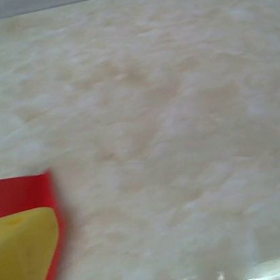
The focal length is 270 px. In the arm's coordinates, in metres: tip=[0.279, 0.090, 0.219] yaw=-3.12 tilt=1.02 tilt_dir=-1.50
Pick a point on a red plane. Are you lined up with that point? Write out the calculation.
Red plane: at (23, 191)
Going straight down, the gripper lands at: (191, 265)
Offset right in the image ≈ -0.187 m
Offset up in the image ≈ 0.075 m
Image right, in the arm's axes = (cos(yaw), sin(yaw)) = (cos(-3.12), sin(-3.12)) = (-1.000, -0.022)
Image up, in the arm's axes = (-sin(yaw), cos(yaw)) = (0.022, -1.000)
Move = offset right × image right + offset up × image up = -0.187 × (-1.000, -0.022) + 0.075 × (0.022, -1.000) = (0.189, -0.071) m
Goal = tip + move = (0.279, 0.090) + (0.189, -0.071) = (0.468, 0.019) m
Distance to move = √(0.189² + (-0.071)²) = 0.202 m
Lined up (within 0.02 m)? 0.202 ≥ 0.02, so no
